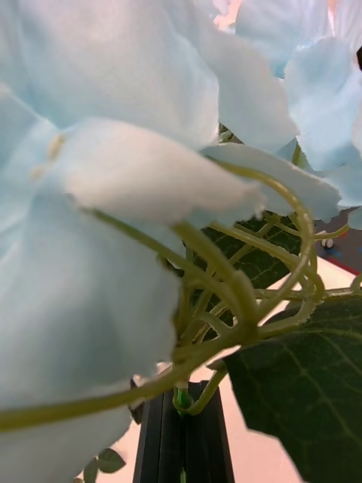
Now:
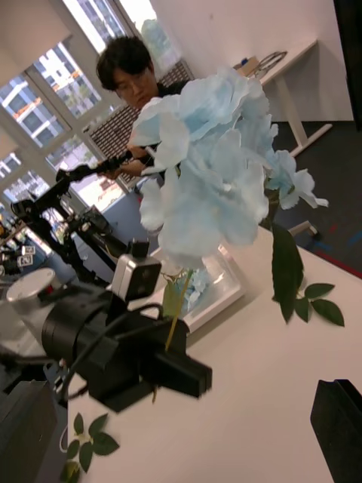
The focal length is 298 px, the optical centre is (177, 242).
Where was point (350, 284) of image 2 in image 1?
out of view
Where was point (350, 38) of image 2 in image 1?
out of view
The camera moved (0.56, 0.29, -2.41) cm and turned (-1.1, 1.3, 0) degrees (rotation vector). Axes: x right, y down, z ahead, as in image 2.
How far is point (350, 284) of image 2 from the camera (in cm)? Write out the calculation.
Same point in image 1: out of view, so can't triangulate
Depth ≈ 57.7 cm
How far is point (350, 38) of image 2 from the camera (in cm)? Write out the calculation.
Same point in image 1: out of view, so can't triangulate
Depth ≈ 72.6 cm
